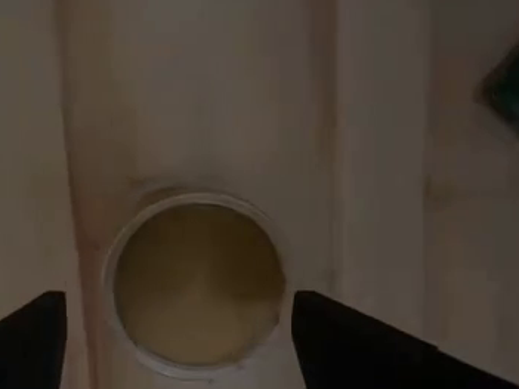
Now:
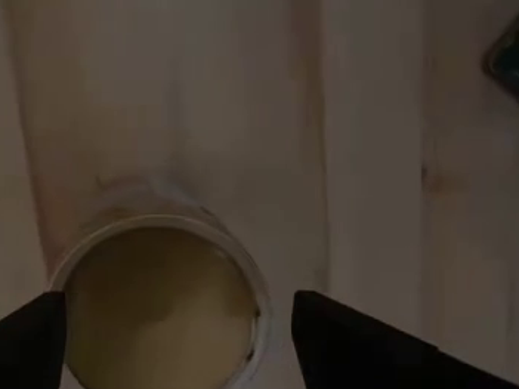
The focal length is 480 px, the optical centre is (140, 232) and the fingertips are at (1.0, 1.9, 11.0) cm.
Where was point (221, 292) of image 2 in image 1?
[249, 270]
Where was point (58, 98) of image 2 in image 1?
[98, 102]
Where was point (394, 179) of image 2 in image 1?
[399, 190]
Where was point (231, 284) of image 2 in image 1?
[261, 264]
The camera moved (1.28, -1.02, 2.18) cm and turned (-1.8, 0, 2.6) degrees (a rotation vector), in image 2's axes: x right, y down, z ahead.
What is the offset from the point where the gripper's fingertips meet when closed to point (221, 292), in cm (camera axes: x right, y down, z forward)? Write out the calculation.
Same point in image 1: (249, 270)
Lens distortion: small
Corrected for the turn = (249, 270) rotated by (1.8, 0, -2.6) degrees = (250, 250)
Shift in y = 250 - 292 = -42 px
Pixels from centre = 250 - 232 = 18 px
Depth = (focal length * move down - pixels from centre * move ahead) / shift = (480 * (-1.02) - 18 * 2.18) / (-42) = (-489.6 - 39.24) / (-42) = -528.84 / (-42) = 12.6 cm
Right of the camera = (x - centre x) * depth / focal length = (221 - 140) * 12.6 / 480 = 2.1 cm
Down from the camera = (y - centre y) * depth / focal length = (292 - 232) * 12.6 / 480 = 1.6 cm
From the fingertips = (right, down, depth) - fingertips = (2.1, 1.6, 12.6) - (1.0, 1.9, 11.0) = (1.1, -0.3, 1.6) cm
Between the fingers? no
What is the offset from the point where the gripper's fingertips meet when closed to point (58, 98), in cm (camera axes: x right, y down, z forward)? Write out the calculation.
Same point in image 1: (98, 102)
Lens distortion: small
Corrected for the turn = (98, 102) rotated by (1.8, 0, -2.6) degrees = (91, 88)
Shift in x = 91 - 58 = 33 px
Pixels from centre = 91 - 140 = -49 px
Depth = (focal length * move right - pixels from centre * move ahead) / shift = (480 * 1.28 - (-49) * 2.18) / 33 = (614.4 - (-106.82)) / 33 = 721.22 / 33 = 21.9 cm
Right of the camera = (x - centre x) * depth / focal length = (58 - 140) * 21.9 / 480 = -3.7 cm
Down from the camera = (y - centre y) * depth / focal length = (98 - 232) * 21.9 / 480 = -6.1 cm
From the fingertips = (right, down, depth) - fingertips = (-3.7, -6.1, 21.9) - (1.0, 1.9, 11.0) = (-4.7, -8.0, 10.9) cm
Between the fingers? no
